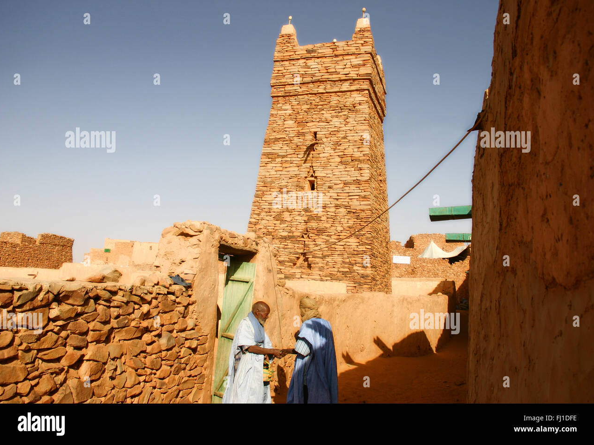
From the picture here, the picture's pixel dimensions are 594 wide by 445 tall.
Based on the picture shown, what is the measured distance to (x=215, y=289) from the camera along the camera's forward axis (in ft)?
17.3

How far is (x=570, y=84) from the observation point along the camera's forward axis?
49.9 inches

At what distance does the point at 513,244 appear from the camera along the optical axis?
6.32 ft

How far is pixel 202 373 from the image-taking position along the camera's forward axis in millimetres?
4994

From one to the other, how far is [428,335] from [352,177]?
532cm

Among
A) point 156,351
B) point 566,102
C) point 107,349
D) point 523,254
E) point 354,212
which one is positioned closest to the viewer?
point 566,102

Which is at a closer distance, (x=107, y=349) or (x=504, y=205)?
(x=504, y=205)

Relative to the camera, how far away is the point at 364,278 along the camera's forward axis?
1136 cm

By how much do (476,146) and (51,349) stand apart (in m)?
3.88

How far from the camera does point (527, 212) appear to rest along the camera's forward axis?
1.70 m

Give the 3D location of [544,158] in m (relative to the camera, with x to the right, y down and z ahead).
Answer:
(1.02, -0.27, 1.50)

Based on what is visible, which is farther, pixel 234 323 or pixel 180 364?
pixel 234 323

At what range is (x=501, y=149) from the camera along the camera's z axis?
2.14 m

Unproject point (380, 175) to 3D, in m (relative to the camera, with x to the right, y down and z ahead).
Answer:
(3.08, -1.73, 13.54)

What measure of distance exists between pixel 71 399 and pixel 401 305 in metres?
7.95

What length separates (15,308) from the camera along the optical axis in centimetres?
275

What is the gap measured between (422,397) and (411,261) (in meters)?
18.5

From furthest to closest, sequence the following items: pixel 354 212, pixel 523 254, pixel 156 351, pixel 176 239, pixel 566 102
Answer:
pixel 354 212, pixel 176 239, pixel 156 351, pixel 523 254, pixel 566 102

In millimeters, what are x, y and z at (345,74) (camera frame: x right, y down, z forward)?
(1685, -5159, 12731)

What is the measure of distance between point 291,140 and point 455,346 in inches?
329

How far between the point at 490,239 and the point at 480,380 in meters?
0.95

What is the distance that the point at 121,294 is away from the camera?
12.4ft

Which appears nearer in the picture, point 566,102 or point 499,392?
point 566,102
